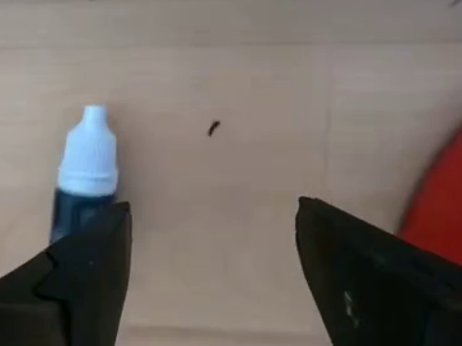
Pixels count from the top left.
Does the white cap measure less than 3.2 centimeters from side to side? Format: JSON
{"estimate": true}
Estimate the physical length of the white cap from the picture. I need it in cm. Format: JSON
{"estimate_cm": 3}
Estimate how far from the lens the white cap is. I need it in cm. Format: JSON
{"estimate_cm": 12}
